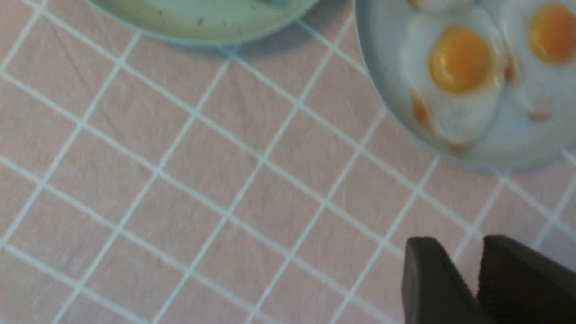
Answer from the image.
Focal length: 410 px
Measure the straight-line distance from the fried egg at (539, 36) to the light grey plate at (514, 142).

about 71 mm

